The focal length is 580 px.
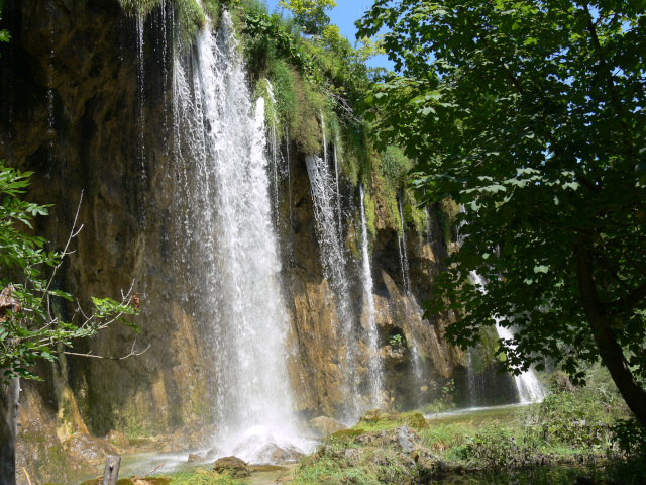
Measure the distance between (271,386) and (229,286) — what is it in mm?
2565

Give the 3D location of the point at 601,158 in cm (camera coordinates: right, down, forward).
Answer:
(224, -68, 465)

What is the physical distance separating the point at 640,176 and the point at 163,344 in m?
11.0

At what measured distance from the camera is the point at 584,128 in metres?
4.66

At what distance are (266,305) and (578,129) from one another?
10.4 m

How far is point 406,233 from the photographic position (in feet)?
59.7

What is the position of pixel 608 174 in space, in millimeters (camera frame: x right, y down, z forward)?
(2562, -612, 5184)

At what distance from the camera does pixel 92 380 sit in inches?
442

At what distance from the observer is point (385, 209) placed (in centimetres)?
1773

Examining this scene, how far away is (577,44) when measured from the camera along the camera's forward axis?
19.2 feet

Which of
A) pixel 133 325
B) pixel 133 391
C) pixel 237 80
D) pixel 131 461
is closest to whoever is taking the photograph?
pixel 133 325

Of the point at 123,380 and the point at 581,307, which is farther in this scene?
the point at 123,380

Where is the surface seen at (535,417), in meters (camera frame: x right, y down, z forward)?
(3.09, 2.55, 8.39)

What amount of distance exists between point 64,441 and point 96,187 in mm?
4785

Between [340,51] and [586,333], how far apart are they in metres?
15.2

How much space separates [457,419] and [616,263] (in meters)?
8.40

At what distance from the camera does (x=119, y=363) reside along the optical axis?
11734mm

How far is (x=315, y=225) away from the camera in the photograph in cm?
1590

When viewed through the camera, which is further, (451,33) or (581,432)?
(581,432)

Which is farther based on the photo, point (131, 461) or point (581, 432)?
point (131, 461)

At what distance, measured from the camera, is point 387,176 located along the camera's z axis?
18188 millimetres

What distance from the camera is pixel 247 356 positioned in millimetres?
13391

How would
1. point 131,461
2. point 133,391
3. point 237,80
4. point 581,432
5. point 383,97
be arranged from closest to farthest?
point 383,97, point 581,432, point 131,461, point 133,391, point 237,80
